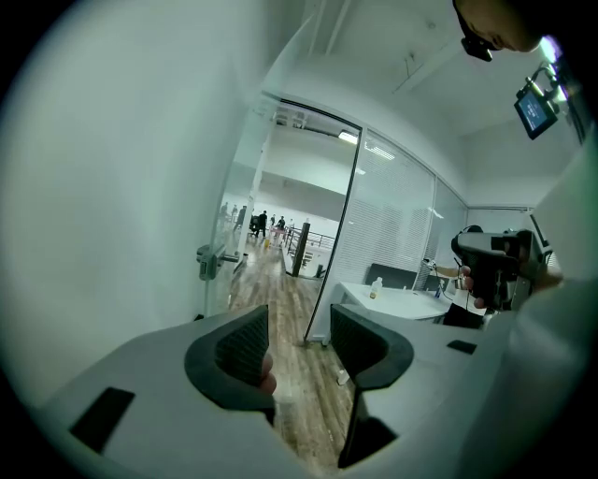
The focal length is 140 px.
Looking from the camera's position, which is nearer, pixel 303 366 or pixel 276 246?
pixel 303 366

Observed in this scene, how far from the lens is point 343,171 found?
2928 mm

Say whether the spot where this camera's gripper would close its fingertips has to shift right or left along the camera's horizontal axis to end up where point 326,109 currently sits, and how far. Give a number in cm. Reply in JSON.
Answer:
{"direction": "right", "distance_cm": 24.5}

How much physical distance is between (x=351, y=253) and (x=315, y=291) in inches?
63.49

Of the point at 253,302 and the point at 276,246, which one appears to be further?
the point at 276,246

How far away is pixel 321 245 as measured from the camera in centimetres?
347.5

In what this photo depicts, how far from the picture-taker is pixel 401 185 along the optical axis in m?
1.276

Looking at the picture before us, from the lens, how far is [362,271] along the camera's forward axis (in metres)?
1.328

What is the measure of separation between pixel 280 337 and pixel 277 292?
1.001 meters

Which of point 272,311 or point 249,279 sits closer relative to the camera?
point 272,311

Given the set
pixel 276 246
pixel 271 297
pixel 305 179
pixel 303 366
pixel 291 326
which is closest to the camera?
pixel 303 366

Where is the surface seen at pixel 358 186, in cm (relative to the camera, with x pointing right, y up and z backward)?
(54.1, 47.7, -120.0)

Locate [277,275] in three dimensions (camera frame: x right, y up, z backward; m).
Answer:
(-0.463, -0.802, -2.967)

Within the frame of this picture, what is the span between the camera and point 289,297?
217.6 cm

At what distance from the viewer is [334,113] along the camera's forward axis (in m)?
1.052

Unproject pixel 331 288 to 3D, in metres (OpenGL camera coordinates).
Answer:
(0.303, -0.480, -1.286)

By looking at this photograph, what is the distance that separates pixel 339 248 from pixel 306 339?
101.6 cm

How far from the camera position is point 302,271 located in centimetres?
344.2

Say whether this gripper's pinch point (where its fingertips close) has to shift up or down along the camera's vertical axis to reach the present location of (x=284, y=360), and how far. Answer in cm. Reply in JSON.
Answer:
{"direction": "down", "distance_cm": 99.4}

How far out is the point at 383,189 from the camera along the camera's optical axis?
1248 mm

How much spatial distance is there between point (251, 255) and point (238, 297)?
2053 mm

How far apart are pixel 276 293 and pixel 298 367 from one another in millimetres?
1321

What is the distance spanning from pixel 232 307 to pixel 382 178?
220.6 centimetres

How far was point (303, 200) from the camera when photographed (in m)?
3.645

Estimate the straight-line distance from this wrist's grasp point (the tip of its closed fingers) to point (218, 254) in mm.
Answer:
314

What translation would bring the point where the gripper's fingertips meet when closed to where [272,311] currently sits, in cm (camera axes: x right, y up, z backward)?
(-35.8, -88.9, -158.3)

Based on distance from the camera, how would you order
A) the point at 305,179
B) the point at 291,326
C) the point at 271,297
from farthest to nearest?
the point at 305,179, the point at 271,297, the point at 291,326
